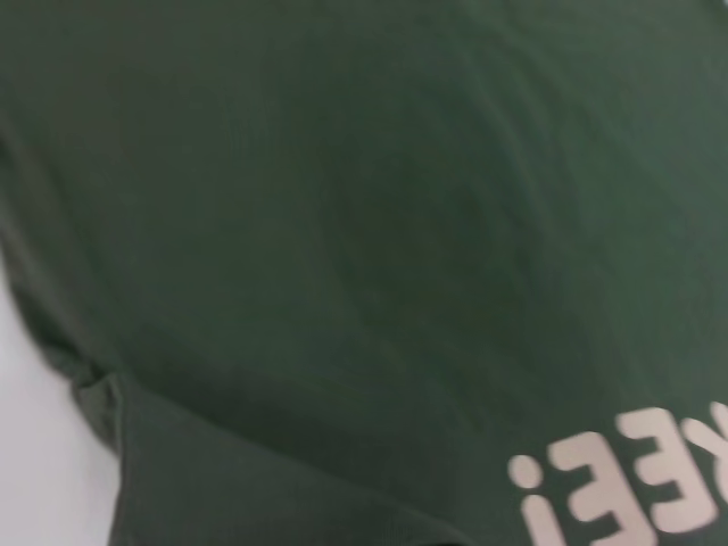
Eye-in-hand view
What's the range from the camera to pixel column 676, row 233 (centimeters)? roughly 38 cm
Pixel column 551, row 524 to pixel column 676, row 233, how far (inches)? roughly 7 in
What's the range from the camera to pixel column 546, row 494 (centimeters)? roughly 29 cm
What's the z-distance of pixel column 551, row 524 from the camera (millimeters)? roughly 279 mm
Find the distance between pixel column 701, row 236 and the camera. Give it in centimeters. roughly 39 cm
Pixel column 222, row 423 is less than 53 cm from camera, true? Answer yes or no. yes
